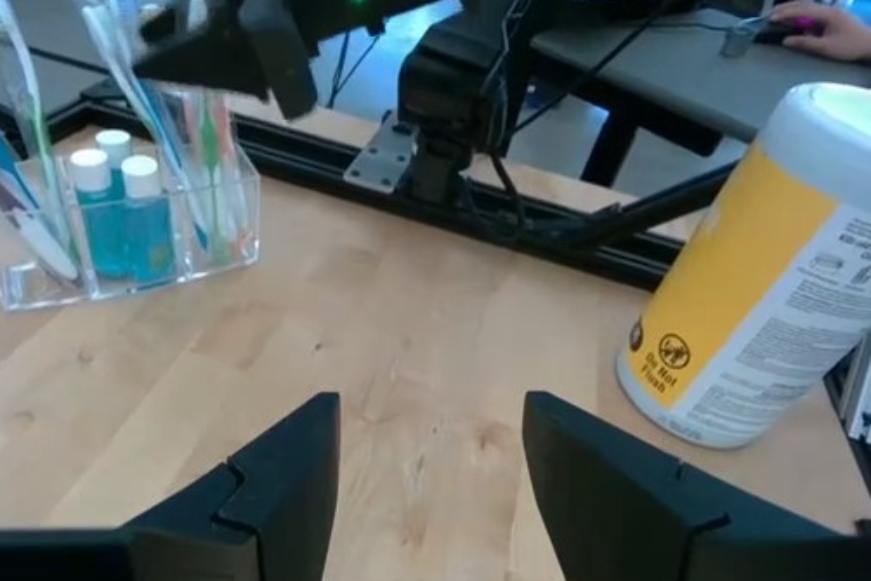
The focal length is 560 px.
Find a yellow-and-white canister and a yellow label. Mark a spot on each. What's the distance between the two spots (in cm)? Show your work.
Yellow-and-white canister: at (802, 261), depth ≈ 28.8 cm
Yellow label: at (767, 214), depth ≈ 29.3 cm
Difference in the image plane ≈ 2.9 cm
Depth difference = 29.3 - 28.8 = 0.5 cm
Total distance = √(difference in the image plane² + depth difference²) = √(2.9² + 0.5²) = 2.9 cm
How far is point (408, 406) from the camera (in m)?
0.373
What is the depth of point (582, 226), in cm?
50.3
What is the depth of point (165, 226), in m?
0.393
